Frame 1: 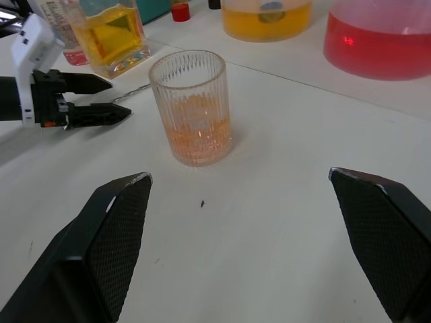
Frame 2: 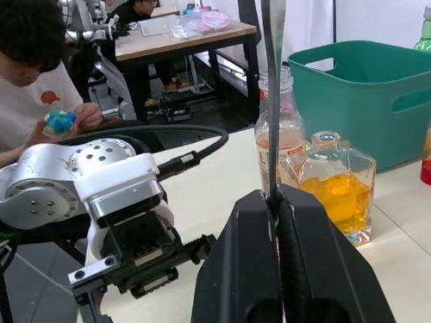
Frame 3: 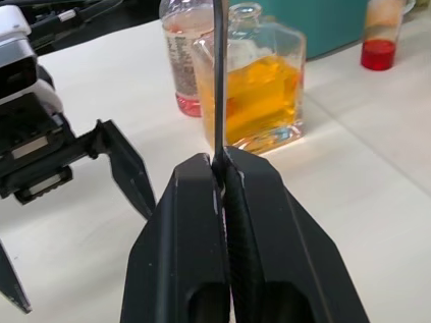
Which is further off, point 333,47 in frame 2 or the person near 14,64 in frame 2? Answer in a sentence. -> Of the pair point 333,47 in frame 2 and the person near 14,64 in frame 2, the one farther out is the person near 14,64 in frame 2.
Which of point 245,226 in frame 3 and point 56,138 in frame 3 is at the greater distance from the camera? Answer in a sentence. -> Between point 245,226 in frame 3 and point 56,138 in frame 3, the one lying at greater depth is point 56,138 in frame 3.
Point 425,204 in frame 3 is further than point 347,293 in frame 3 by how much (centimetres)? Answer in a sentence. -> Compared with point 347,293 in frame 3, point 425,204 in frame 3 is farther from the lens by 28.5 centimeters.
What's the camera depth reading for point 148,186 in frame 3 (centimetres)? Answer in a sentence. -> In camera coordinates, point 148,186 in frame 3 has a depth of 22.9 centimeters.
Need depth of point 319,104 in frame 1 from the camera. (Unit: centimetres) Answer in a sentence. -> Relative to the camera, point 319,104 in frame 1 sits at a depth of 32.5 centimeters.
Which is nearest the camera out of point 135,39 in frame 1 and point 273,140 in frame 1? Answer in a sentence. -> Comparing point 135,39 in frame 1 with point 273,140 in frame 1, the nearer to the camera is point 273,140 in frame 1.
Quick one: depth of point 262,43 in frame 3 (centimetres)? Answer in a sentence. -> From where the picture was taken, point 262,43 in frame 3 is about 34.5 centimeters away.
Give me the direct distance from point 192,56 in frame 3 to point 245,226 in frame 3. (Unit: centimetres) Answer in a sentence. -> A straight line from point 192,56 in frame 3 to point 245,226 in frame 3 would be 31.9 centimeters long.
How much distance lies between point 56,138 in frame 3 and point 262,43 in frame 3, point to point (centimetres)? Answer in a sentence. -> A string stretched from point 56,138 in frame 3 to point 262,43 in frame 3 would measure 20.1 centimeters.
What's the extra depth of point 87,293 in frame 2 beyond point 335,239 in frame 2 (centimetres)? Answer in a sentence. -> Subtracting the depth of point 335,239 in frame 2 from that of point 87,293 in frame 2 gives 14.4 centimeters.
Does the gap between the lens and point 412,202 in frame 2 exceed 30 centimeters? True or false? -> true
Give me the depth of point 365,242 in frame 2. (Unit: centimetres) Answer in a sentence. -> Point 365,242 in frame 2 appears at a camera distance of 38.9 centimeters.
